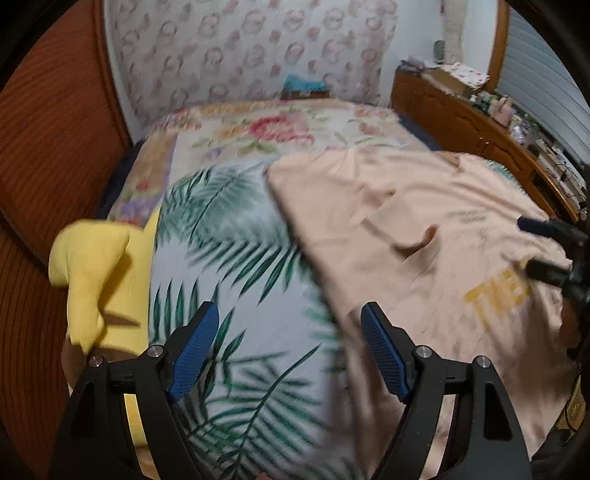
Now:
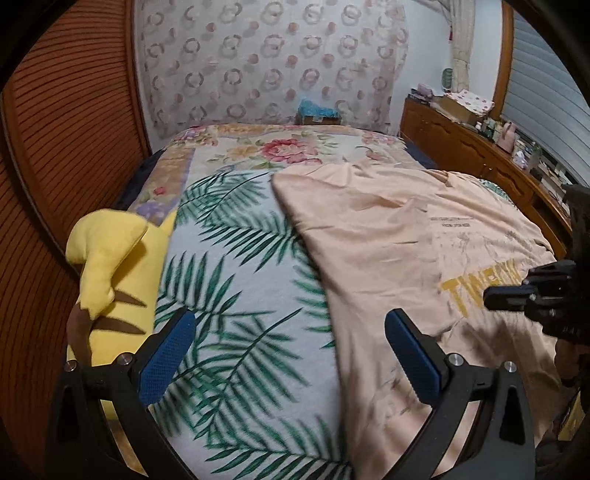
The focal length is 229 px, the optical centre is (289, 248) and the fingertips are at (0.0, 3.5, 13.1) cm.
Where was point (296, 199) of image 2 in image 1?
[297, 199]
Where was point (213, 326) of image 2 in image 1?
[219, 376]
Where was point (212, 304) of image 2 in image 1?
[213, 349]
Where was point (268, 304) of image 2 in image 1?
[278, 343]
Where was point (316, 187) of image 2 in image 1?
[319, 182]
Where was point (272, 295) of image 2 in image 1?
[282, 331]
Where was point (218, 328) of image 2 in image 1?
[224, 378]
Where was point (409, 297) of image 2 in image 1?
[434, 316]
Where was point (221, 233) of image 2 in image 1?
[212, 251]
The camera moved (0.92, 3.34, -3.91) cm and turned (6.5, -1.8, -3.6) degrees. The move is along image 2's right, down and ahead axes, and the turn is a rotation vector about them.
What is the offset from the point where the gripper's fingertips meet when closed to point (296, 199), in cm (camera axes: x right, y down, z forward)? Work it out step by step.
Match in image 1: (297, 199)
Lens distortion: small
Without the rotation = (297, 199) rotated by (-6.5, 1.8, 3.6) degrees = (306, 226)
Disparity in y = 226 - 199 = 27 px
Pixels from centre = 226 - 248 = -22 px
Depth = (focal length * move down - pixels from centre * move ahead) / disparity = (229 * 3.34 - (-22) * (-3.91)) / 27 = (764.86 - 86.02) / 27 = 678.84 / 27 = 25.1 cm
Right of the camera = (x - centre x) * depth / focal length = (296 - 289) * 25.1 / 229 = 0.8 cm
Down from the camera = (y - centre y) * depth / focal length = (199 - 248) * 25.1 / 229 = -5.4 cm
From the fingertips = (right, down, depth) - fingertips = (0.8, -5.4, 25.1) - (0.0, 3.5, 13.1) = (0.8, -8.9, 12.0) cm
Would the fingertips close on that exact spot? no
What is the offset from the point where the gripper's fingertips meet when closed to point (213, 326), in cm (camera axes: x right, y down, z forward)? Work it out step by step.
Match in image 1: (219, 376)
Lens distortion: too large to triangulate
Estimated depth: about 15.1 cm
Right of the camera: about -5.5 cm
Down from the camera: about 5.6 cm
From the fingertips = (right, down, depth) - fingertips = (-5.5, 5.6, 15.1) - (0.0, 3.5, 13.1) = (-5.5, 2.1, 2.0) cm
Would the fingertips close on that exact spot? no
